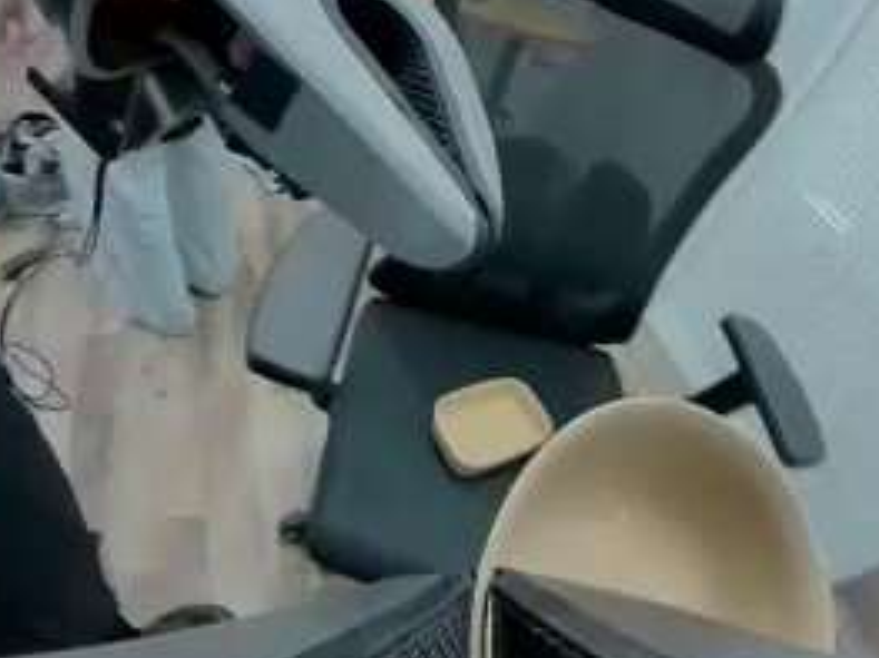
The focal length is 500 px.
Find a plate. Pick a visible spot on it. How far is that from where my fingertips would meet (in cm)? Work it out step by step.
Where the fingertips would meet: pixel (453, 559), depth ≈ 10.7 cm
Plate: pixel (489, 425), depth ≈ 72.7 cm
Ahead = object depth - fingertip depth = 72.7 - 10.7 = 62.0 cm
Right of the fingertips ≈ 1.5 cm
Down from the fingertips ≈ 9.8 cm
Distance = √(ahead² + right² + down²) = √(62.0² + 1.5² + 9.8²) = 62.8 cm
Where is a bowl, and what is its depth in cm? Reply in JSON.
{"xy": [663, 499], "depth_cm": 13.8}
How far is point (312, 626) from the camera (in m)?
0.078
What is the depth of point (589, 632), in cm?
7.8
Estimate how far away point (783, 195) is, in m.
1.351
